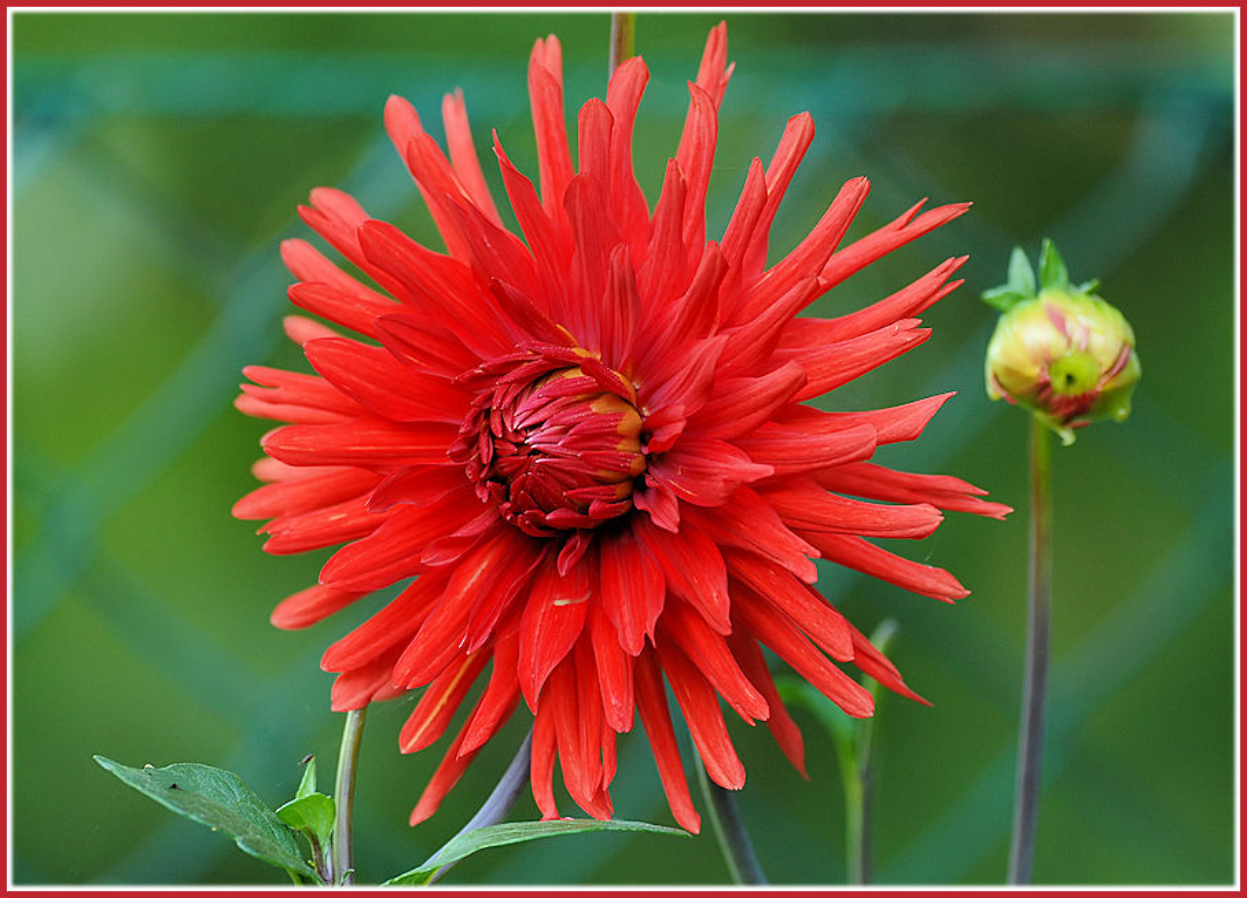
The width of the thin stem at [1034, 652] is 0.4 cm.
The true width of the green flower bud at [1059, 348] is 2.9 cm.
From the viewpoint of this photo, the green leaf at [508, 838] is 25.6 cm away.
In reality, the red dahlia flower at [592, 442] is 12.8 cm wide.
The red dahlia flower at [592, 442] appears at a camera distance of 27.3 cm.
